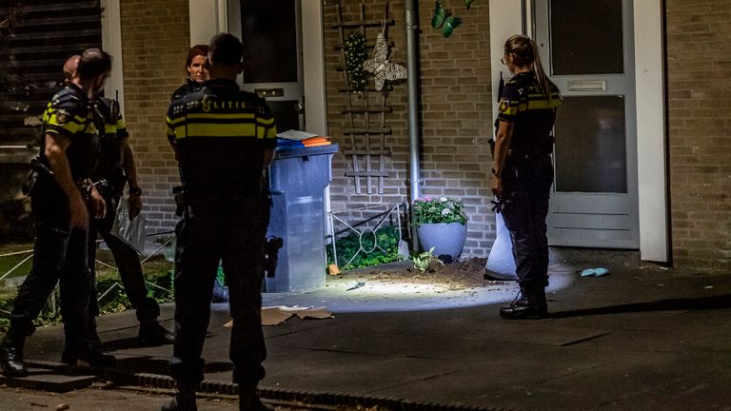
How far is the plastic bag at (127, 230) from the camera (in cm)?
902.3
